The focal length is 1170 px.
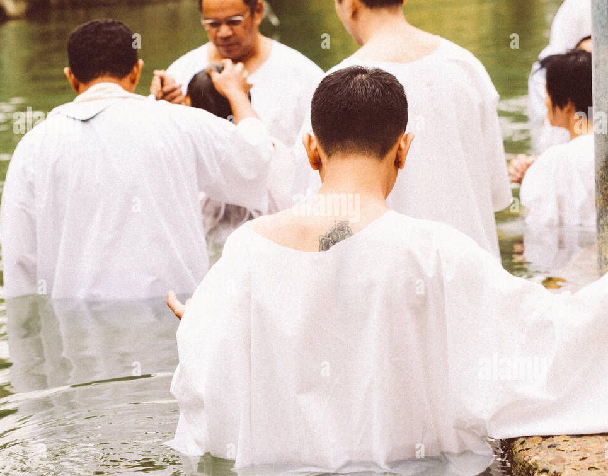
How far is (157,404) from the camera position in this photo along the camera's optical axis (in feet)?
14.4

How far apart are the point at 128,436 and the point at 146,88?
438 inches

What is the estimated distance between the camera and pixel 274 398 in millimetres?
3416

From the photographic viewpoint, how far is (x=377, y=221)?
3.31m

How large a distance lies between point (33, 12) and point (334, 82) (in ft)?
90.7

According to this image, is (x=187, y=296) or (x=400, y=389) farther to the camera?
(x=187, y=296)

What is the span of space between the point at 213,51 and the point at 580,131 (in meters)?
2.20

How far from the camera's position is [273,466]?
3477mm

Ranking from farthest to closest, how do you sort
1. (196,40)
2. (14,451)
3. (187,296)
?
(196,40) → (187,296) → (14,451)

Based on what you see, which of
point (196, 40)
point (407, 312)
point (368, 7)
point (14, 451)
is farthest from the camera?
point (196, 40)

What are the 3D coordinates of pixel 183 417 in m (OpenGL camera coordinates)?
(-0.38, -0.56, -3.66)

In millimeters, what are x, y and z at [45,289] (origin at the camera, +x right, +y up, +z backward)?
(-1258, -251, -5717)

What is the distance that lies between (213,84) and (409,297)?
2.90 meters

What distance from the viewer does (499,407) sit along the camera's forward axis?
343 centimetres

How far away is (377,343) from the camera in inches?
132

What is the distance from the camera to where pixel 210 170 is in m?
5.65

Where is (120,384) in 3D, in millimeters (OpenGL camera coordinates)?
(-735, -589, -4712)

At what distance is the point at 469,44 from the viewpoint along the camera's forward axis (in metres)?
18.3

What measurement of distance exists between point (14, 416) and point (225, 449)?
47.3 inches

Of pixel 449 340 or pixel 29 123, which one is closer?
pixel 449 340

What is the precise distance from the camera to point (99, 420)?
4.22 meters

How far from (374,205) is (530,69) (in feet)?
38.3

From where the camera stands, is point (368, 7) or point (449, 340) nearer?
point (449, 340)
